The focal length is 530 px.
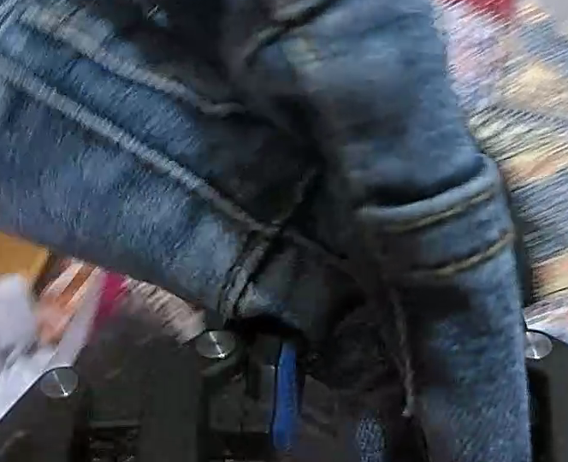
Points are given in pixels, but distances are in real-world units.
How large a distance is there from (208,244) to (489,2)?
725mm

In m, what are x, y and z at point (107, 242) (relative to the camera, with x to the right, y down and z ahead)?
(-0.035, 0.004, 0.102)

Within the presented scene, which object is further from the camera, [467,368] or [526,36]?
[526,36]

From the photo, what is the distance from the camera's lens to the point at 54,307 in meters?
0.456

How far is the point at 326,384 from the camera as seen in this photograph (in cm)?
10.5

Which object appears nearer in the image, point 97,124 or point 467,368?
point 467,368

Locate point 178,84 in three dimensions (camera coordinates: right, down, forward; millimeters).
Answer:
(-20, -27, 95)

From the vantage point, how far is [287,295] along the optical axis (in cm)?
9.8

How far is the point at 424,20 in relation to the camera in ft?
0.213

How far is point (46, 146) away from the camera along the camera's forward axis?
9.8 centimetres

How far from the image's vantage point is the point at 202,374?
0.082 meters

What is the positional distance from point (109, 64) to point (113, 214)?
0.094 feet

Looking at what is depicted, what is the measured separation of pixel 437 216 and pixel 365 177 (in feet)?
0.037

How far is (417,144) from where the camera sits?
6.8 cm

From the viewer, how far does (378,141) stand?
0.227ft

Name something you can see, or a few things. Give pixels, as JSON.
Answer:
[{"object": "jeans", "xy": [238, 76]}]

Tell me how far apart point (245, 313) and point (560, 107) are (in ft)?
2.011

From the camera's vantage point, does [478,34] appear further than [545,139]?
Yes
